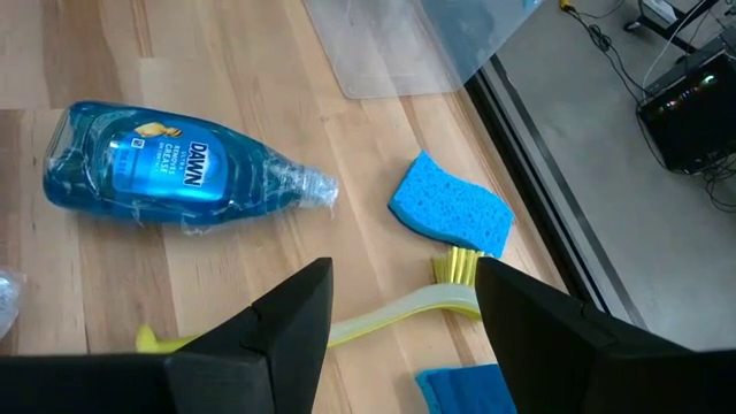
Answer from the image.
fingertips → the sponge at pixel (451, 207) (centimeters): 21.7
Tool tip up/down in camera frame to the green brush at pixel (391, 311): down
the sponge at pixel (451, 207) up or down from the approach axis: down
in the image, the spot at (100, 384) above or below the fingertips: below
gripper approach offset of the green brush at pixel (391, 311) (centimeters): 12.1
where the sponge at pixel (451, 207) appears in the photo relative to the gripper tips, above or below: above
